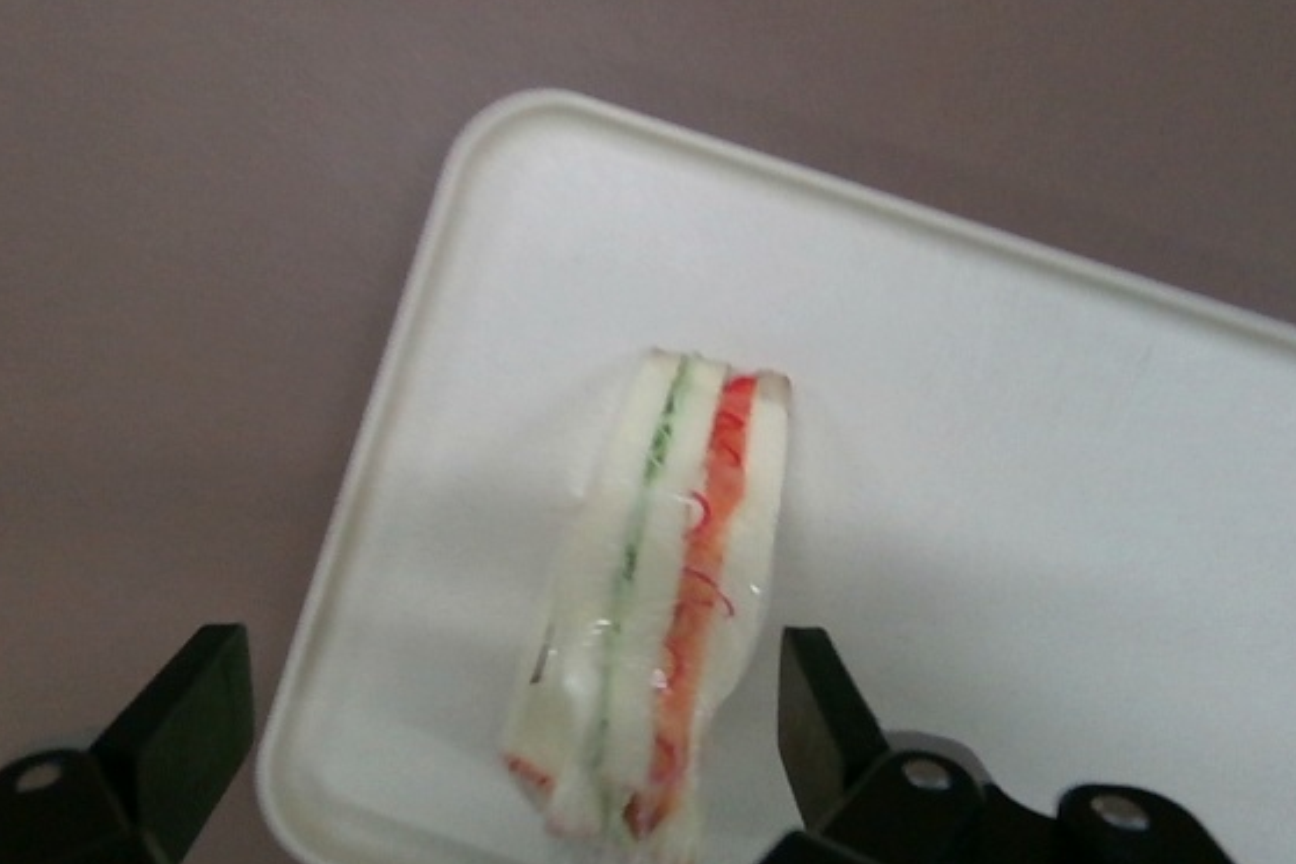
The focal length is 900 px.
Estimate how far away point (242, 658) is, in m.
0.146
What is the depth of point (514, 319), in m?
0.298
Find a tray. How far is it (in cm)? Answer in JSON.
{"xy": [1002, 412], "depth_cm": 29.1}
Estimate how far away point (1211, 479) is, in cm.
28.8
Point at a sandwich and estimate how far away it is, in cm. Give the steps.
Position in the image: (677, 574)
Edges: (552, 589), (753, 648)
Size in pixels = sqrt((753 - 552)**2 + (648 - 589)**2) = 209 px
Real size ~ 5.6 cm
Distance from the camera = focal length * real size / size in pixels = 900 * 5.6 / 209 = 24.1 cm
